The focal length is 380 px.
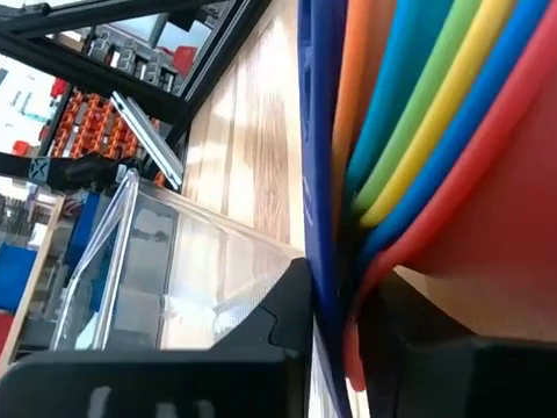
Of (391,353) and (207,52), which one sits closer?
(391,353)

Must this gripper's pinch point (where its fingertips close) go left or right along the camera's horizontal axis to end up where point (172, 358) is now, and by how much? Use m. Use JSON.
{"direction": "left", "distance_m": 0.023}

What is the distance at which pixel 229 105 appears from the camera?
428mm

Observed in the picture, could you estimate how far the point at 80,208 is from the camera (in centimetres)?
249.3

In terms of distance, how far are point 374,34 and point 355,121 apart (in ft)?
0.055

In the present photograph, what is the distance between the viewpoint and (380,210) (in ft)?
0.264

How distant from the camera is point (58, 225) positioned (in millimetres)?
2396

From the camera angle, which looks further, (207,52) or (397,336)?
(207,52)

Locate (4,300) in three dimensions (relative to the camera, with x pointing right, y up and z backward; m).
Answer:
(-1.460, -0.485, -2.035)

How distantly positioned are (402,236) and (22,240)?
2955mm

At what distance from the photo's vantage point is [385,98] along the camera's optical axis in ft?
0.241

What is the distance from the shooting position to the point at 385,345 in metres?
0.068

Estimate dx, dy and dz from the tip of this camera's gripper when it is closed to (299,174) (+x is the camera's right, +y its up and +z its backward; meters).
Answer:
(0.001, 0.042, -0.143)

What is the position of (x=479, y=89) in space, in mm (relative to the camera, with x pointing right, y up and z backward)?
(35, 20, -64)

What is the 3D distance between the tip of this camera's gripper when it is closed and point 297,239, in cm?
12.3

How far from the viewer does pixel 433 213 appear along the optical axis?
0.075 m

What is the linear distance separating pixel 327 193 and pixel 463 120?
30mm

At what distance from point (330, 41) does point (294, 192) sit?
0.179m

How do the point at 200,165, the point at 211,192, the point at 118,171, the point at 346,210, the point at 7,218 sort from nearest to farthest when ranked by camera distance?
the point at 346,210 < the point at 211,192 < the point at 200,165 < the point at 118,171 < the point at 7,218

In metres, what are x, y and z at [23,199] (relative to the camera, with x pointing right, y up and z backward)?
(-1.732, 0.067, -2.603)

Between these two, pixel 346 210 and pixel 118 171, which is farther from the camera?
pixel 118 171

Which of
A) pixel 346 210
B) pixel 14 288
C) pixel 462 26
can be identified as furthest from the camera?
pixel 14 288

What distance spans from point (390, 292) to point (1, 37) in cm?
50.4

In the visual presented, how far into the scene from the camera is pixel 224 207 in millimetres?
349

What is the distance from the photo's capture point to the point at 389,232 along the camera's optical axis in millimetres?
80

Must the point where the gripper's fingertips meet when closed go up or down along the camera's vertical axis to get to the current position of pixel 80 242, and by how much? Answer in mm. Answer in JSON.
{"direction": "down", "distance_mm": 190}
